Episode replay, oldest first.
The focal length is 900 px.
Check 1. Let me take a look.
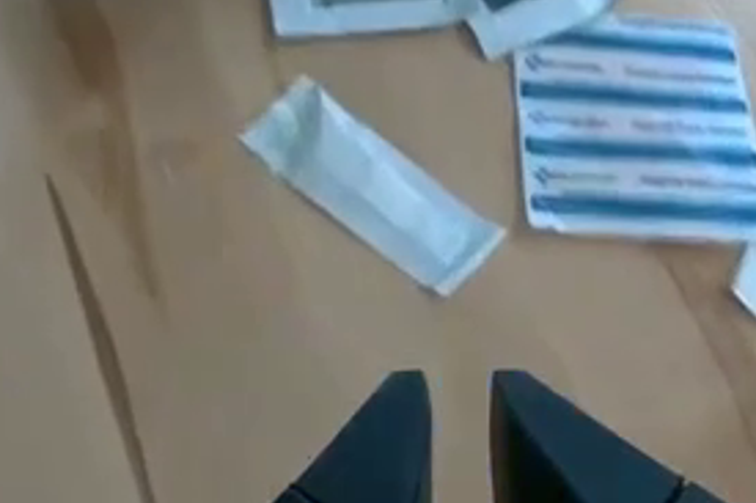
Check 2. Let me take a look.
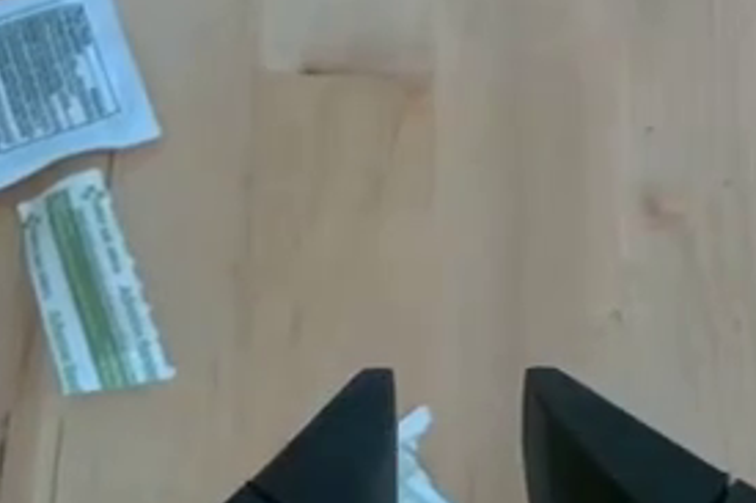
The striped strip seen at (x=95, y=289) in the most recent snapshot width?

I'd put it at 0.023 m.

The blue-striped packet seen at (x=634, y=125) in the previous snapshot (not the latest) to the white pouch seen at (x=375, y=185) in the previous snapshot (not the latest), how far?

Roughly 0.066 m.

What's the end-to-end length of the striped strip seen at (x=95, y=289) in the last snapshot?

I make the striped strip seen at (x=95, y=289) in the last snapshot about 0.051 m.

